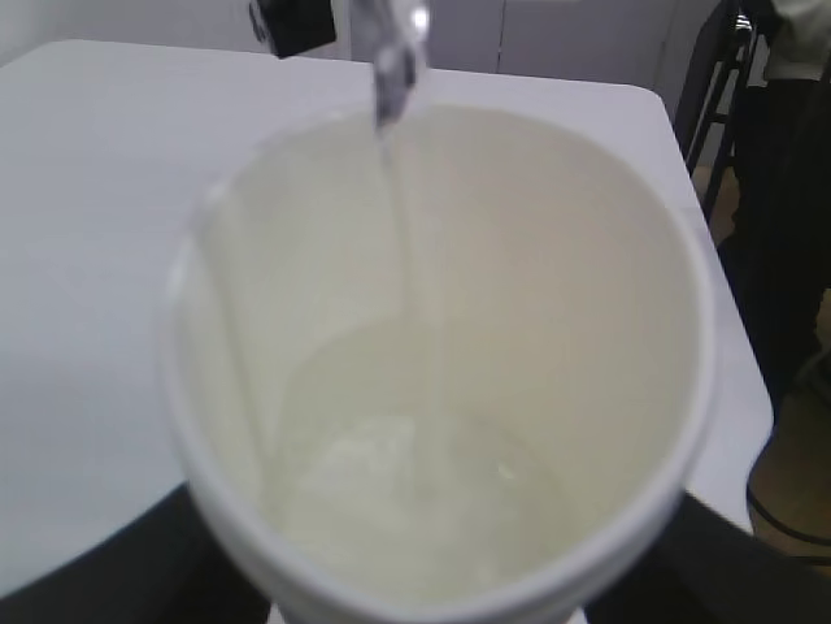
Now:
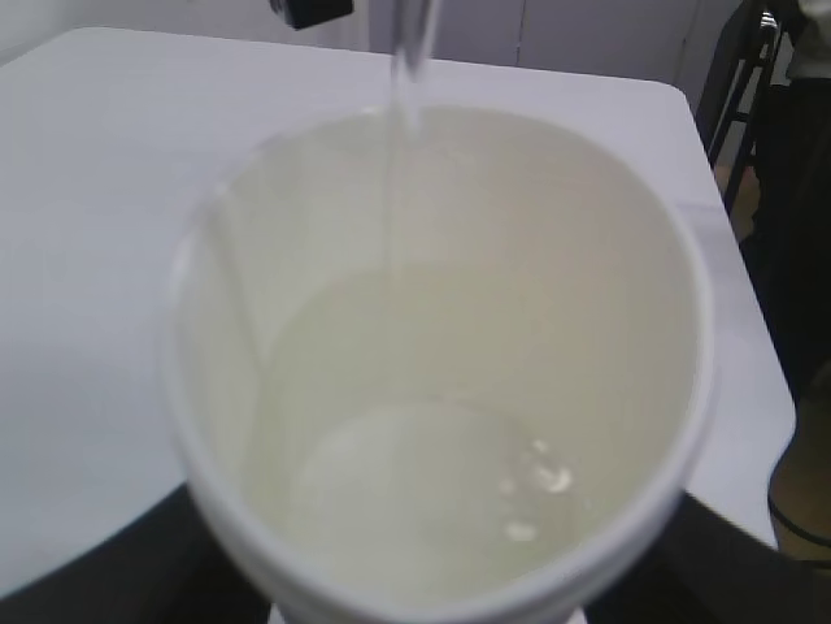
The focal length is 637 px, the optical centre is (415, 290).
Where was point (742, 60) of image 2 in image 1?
[719, 62]
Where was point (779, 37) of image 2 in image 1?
[755, 39]
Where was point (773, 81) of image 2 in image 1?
[749, 82]
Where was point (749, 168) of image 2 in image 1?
[729, 169]
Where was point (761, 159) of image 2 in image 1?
[740, 159]
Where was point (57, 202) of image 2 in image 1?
[41, 216]
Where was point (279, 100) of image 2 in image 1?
[263, 110]
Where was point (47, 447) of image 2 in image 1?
[36, 464]
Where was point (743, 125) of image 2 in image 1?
[722, 126]
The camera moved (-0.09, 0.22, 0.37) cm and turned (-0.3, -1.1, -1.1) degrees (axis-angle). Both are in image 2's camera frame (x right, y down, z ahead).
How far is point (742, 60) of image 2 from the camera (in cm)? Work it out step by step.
In image 1: (719, 62)
Lens distortion: small
Corrected for the turn = (719, 62) rotated by (0.3, 1.1, 1.1) degrees = (739, 62)
Disparity in x = 739 - 742 = -3 px, too small to triangulate
Depth ≈ 95.4 cm
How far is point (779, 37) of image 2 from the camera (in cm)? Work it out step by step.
In image 1: (755, 39)
Lens distortion: small
Corrected for the turn = (755, 39) rotated by (0.3, 1.1, 1.1) degrees = (776, 39)
Disparity in x = 776 - 779 = -3 px, too small to triangulate
Depth ≈ 91.7 cm
